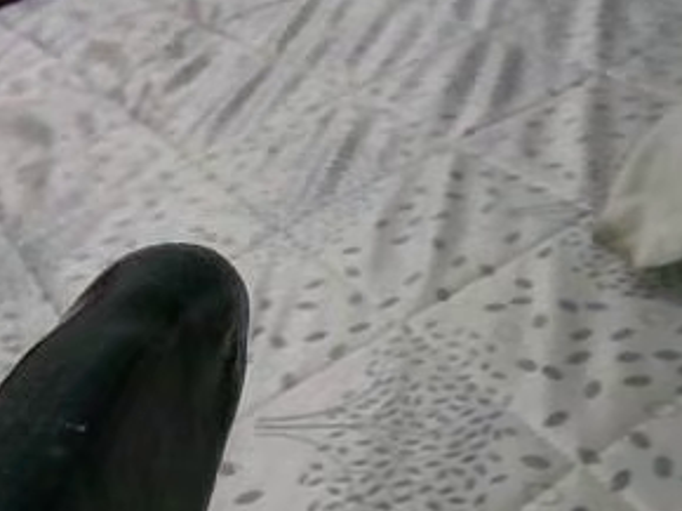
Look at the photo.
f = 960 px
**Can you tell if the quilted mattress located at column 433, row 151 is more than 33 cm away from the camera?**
yes

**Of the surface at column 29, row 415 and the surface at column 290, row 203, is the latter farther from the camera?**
yes

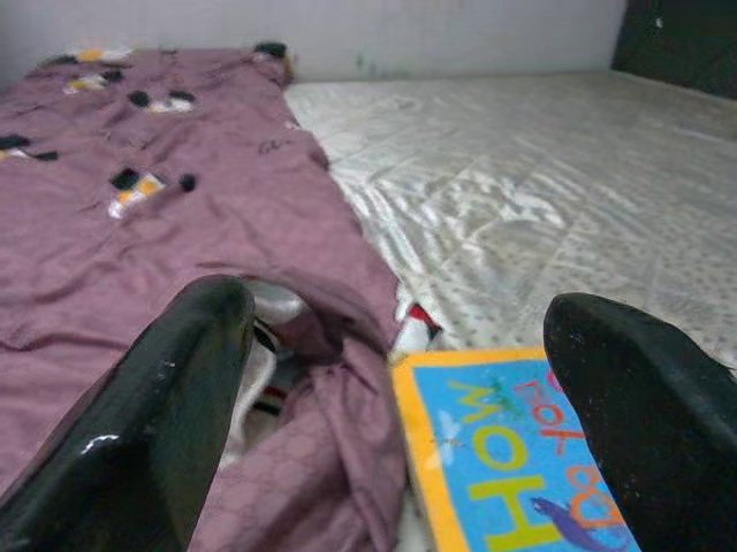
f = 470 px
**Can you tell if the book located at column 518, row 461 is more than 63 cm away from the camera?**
no

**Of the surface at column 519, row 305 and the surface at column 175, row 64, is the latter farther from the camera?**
yes

